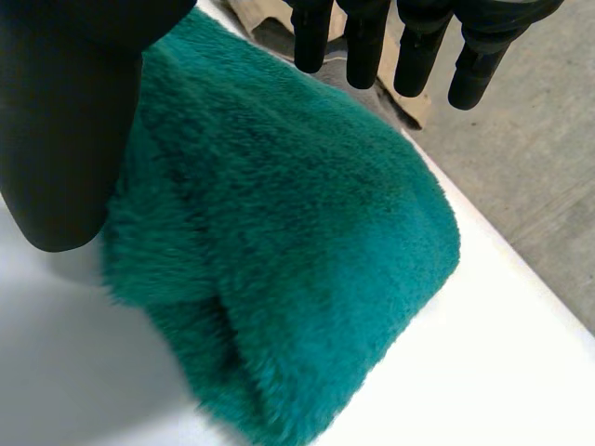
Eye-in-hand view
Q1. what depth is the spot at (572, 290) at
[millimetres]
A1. 568 mm.

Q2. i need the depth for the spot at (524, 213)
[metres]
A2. 0.621 m.

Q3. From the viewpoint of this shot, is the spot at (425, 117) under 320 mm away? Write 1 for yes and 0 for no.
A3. 0

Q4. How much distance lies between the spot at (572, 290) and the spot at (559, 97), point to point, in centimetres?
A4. 31.6 cm.

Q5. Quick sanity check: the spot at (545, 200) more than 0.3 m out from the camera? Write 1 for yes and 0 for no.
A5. 1

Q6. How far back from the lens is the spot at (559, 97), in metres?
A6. 0.600 m.

